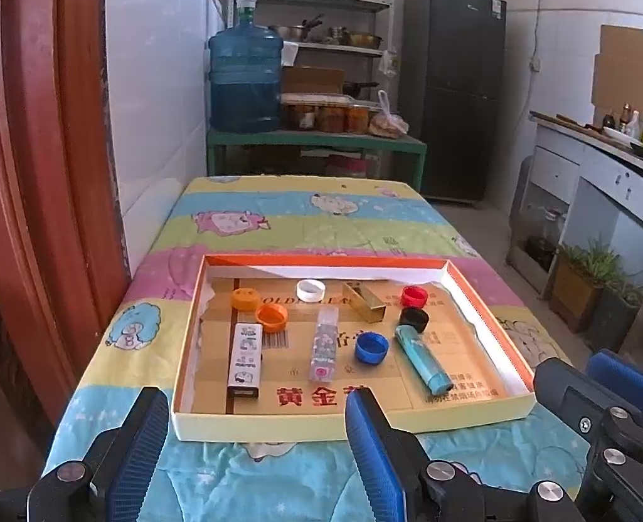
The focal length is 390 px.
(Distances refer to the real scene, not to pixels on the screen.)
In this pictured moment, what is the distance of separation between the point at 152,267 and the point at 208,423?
28.1 centimetres

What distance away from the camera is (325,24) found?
90.03 inches

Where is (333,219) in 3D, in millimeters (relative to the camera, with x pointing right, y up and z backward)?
(21, 70, -643)

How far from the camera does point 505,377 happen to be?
0.334 meters

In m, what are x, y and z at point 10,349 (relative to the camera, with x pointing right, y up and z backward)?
(-0.397, -0.109, -0.372)

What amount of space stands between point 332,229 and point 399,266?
16.5 cm

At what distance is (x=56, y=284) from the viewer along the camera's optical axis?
0.324m

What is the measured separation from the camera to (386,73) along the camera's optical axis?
2213 millimetres

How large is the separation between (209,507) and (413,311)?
273 mm

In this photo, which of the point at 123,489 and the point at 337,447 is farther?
the point at 337,447

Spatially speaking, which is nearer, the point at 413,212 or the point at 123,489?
the point at 123,489

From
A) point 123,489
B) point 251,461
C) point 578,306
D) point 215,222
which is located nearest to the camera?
point 123,489

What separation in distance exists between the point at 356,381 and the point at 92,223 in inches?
11.36

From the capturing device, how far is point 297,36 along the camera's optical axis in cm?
211.4

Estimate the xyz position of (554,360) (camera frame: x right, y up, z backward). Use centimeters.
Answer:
(9.3, -3.6, -12.9)

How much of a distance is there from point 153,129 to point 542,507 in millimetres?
616

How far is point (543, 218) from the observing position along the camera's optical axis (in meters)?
1.613

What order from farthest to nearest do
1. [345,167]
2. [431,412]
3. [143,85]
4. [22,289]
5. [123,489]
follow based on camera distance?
[345,167] → [143,85] → [22,289] → [431,412] → [123,489]

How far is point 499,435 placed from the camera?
27.6 centimetres

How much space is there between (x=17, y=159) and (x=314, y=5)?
254.3 centimetres

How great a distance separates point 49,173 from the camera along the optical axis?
10.84 inches

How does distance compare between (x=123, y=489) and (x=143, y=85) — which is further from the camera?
(x=143, y=85)

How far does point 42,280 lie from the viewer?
0.312 meters
